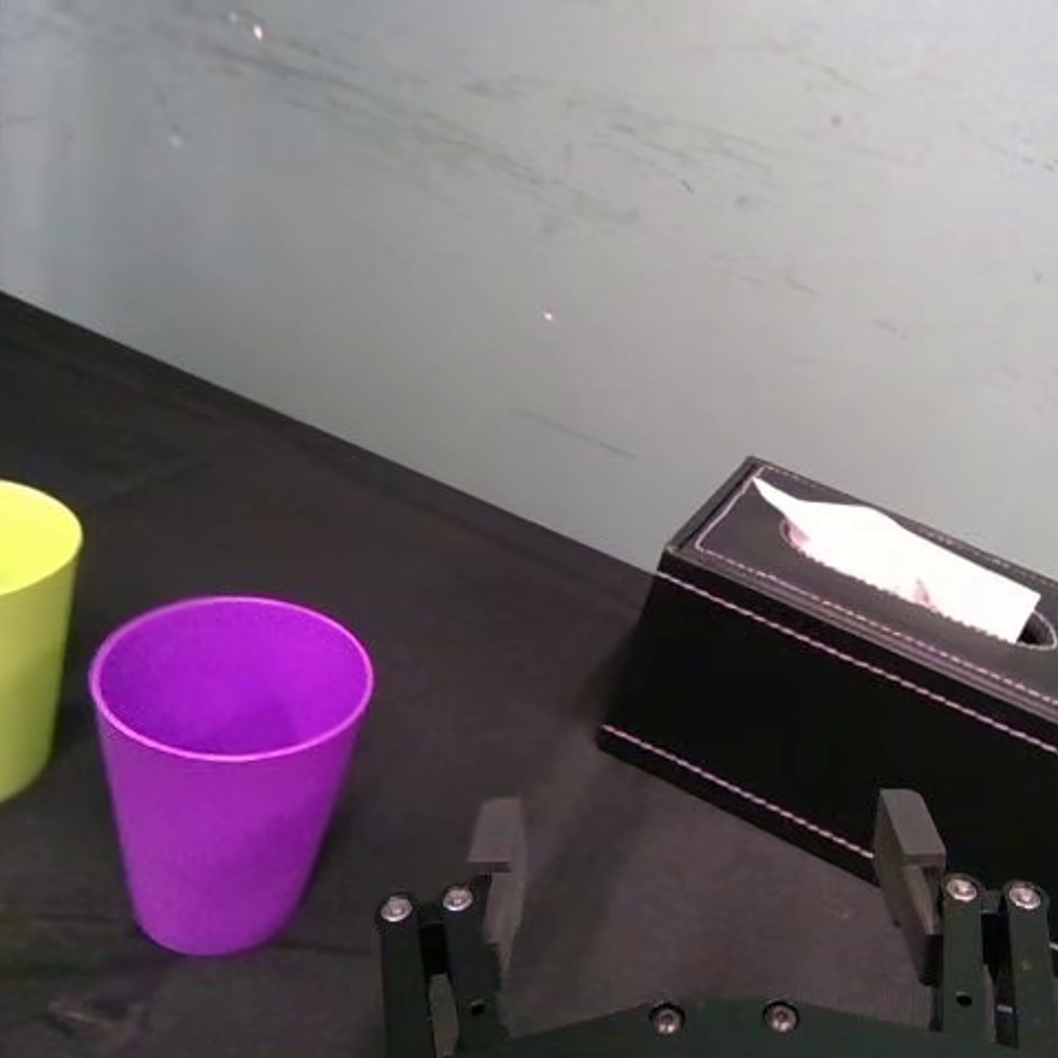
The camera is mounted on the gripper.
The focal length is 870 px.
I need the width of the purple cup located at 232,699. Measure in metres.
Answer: 0.05 metres
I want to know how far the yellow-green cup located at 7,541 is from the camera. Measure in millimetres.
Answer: 257 millimetres
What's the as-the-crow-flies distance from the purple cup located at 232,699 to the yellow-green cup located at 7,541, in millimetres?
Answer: 85 millimetres
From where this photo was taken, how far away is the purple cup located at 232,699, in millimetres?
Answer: 249 millimetres
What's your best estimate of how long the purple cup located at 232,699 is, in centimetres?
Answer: 9 centimetres
